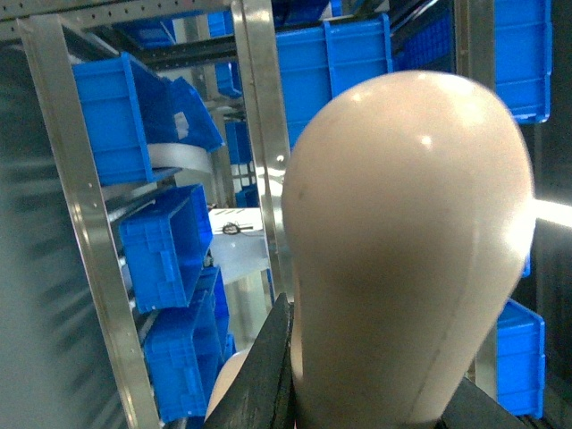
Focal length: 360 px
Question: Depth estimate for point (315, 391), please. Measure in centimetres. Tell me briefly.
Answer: The range from the camera to point (315, 391) is 6.7 cm.

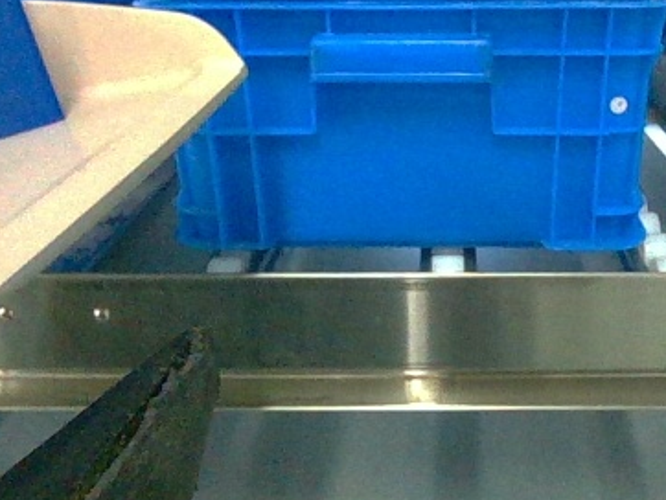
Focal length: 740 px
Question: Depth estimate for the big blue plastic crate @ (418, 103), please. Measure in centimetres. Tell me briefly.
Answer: The range from the camera to the big blue plastic crate @ (418, 103) is 44.7 cm.

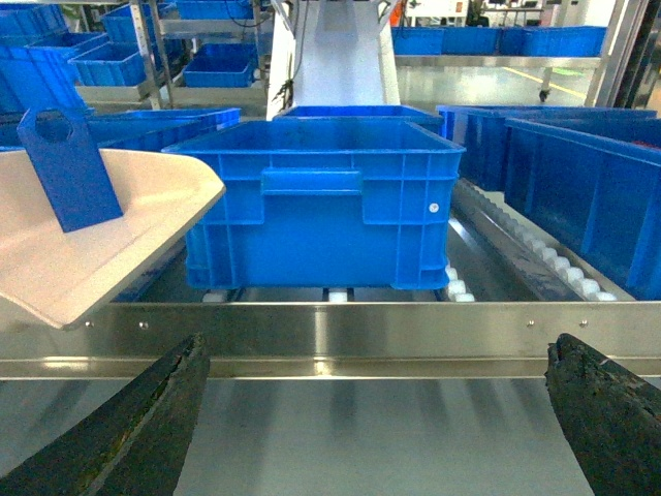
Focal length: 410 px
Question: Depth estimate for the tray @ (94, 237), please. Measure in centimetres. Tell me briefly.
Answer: The range from the camera to the tray @ (94, 237) is 33.0 cm.

